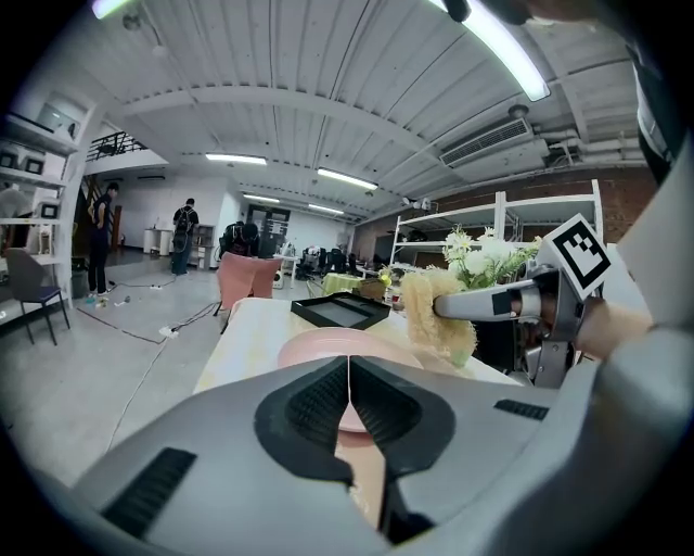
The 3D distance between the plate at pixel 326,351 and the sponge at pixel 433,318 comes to 0.23 meters.
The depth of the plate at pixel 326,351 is 0.32 meters.
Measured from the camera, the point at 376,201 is 4.68 meters away.
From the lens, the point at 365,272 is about 4.33 meters away.
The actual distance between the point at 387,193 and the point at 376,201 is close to 0.70 meters.
